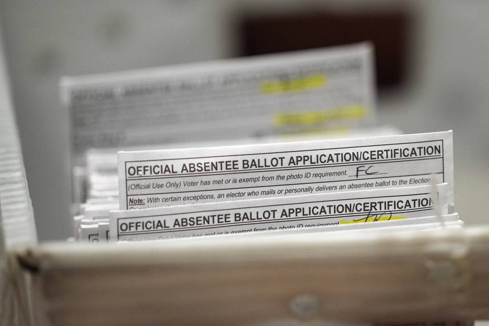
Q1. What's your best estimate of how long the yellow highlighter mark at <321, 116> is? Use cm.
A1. 3.4

